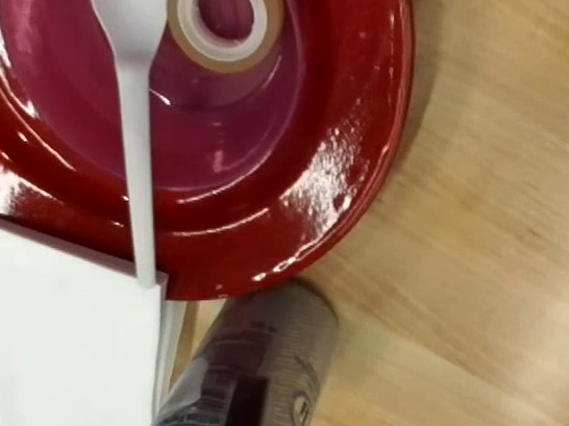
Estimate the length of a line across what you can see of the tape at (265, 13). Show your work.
True size: about 4.6 cm
Edge pixels: (168, 11), (283, 11)
Size in pixels = 283 - 168 = 115 px
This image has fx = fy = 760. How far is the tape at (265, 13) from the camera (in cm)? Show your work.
Distance from the camera = focal length * true size / size in pixels = 760 * 4.6 / 115 = 30.4 cm
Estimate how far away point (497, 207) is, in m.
0.34
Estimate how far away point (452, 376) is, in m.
0.41
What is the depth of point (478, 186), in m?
0.34
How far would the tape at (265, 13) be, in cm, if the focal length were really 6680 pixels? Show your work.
Distance from the camera = focal length * true size / size in pixels = 6680 * 4.6 / 115 = 267.2 cm
